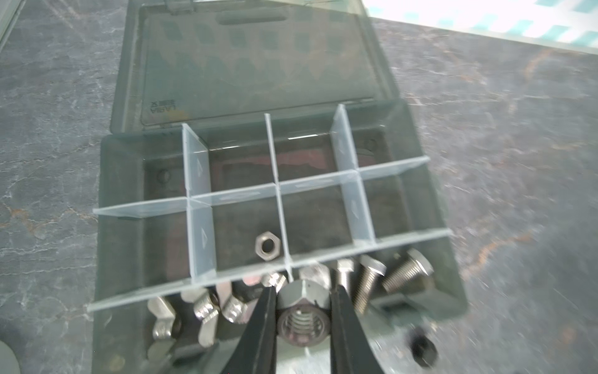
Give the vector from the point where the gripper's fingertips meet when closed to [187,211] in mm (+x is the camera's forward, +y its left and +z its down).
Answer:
(73, 91, -28)

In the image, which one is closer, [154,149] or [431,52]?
[154,149]

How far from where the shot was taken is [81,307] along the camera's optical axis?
196 mm

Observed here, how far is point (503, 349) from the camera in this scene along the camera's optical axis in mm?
218

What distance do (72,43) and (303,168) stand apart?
321 mm

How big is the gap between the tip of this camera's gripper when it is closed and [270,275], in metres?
0.11

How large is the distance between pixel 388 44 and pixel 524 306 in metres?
0.34

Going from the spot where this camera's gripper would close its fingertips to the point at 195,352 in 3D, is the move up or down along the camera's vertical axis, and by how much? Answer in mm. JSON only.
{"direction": "down", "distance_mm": 91}

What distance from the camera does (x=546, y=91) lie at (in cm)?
30.3

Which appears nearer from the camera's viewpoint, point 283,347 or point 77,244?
point 283,347

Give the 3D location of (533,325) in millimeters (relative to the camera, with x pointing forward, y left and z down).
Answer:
(227, -250, 148)

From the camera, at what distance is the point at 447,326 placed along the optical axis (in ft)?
0.72

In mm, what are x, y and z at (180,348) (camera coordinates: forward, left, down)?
(192, 113, 145)

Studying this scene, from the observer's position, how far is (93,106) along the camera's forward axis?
242 millimetres

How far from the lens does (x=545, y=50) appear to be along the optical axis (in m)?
0.32

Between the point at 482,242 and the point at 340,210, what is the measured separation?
0.564ft

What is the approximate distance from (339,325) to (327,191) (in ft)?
0.57

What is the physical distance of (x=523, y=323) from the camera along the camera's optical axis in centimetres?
22.6

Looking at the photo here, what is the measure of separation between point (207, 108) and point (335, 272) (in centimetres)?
22.2

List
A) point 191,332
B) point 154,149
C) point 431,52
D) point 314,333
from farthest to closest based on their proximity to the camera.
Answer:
point 431,52, point 154,149, point 191,332, point 314,333

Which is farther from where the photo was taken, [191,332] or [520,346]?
[520,346]

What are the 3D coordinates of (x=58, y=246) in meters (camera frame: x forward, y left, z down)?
(0.206, 0.242, 0.061)

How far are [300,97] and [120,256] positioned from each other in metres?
0.24

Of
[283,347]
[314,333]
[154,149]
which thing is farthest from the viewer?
[154,149]

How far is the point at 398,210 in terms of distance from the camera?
0.786 ft

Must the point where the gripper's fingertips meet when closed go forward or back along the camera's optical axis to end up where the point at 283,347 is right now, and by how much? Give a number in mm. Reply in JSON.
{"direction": "forward", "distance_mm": 76}

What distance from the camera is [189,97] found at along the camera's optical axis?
24.3cm
